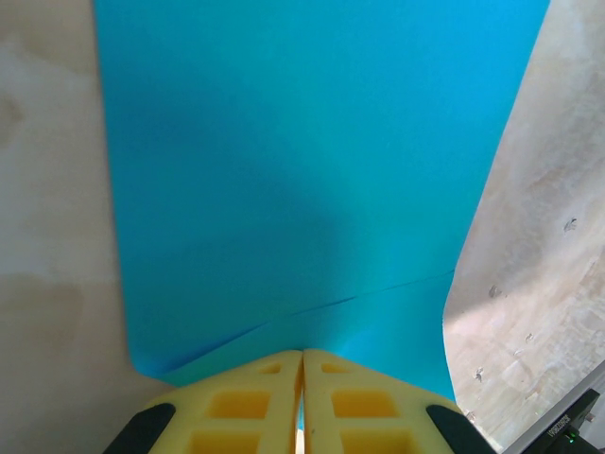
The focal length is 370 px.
Question: What is the depth separation between the sheet at 302,170 and the spot at 479,363, the farther of the two? Tell me briefly.
Answer: The spot at 479,363 sits 10.4 cm further back.

Question: What is the depth separation between the spot at 148,300 and the spot at 426,155, the farther of the two? Tell me briefly.
Answer: The spot at 426,155 sits 2.4 cm further back.

Question: What is the depth separation between the spot at 448,114 and the spot at 547,187, the farther of the two? Tell me briefly.
Answer: The spot at 547,187 sits 4.8 cm further back.

Question: How far is it from the spot at 503,355 over to the sheet at 302,170? Tell me briefly.
Answer: 17.5 cm or so.

Question: Can you tell how far the spot at 327,200 is from the camera? Tell me briefly.
Answer: Close to 7.5 cm.

Question: Looking at this photo, what's the depth of the spot at 503,355? Tell me briefly.
Answer: Roughly 18.8 cm from the viewpoint.

Question: Any idea how far the spot at 448,114 is from the spot at 426,155? Tell me briefly.
Answer: About 1.0 cm apart.

Question: Taking depth into account, what's the distance between the spot at 327,200 and the spot at 547,187? Tell me briefly.
Answer: That's roughly 10.3 cm.

